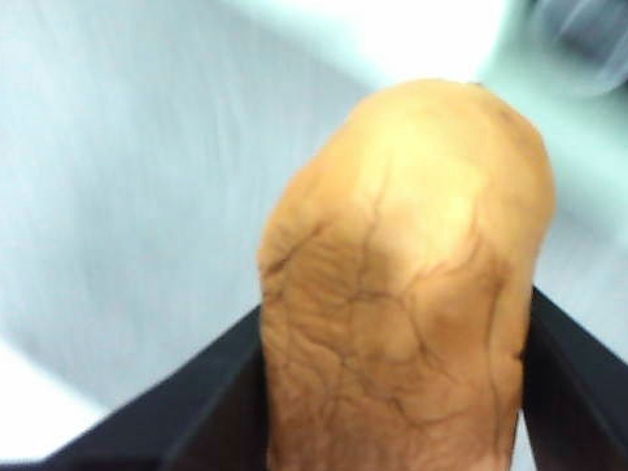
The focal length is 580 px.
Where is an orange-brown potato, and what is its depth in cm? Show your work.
Pixel: (401, 243)
Endpoints: (261, 278), (531, 278)
Apparent size = 531 - 261 = 270 px
Physical size ≈ 4.1 cm
Distance from the camera = focal length · physical size / apparent size = 580 · 4.1 / 270 = 8.8 cm
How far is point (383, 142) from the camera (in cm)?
8.5
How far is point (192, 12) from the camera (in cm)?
23.8
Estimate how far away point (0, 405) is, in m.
0.288
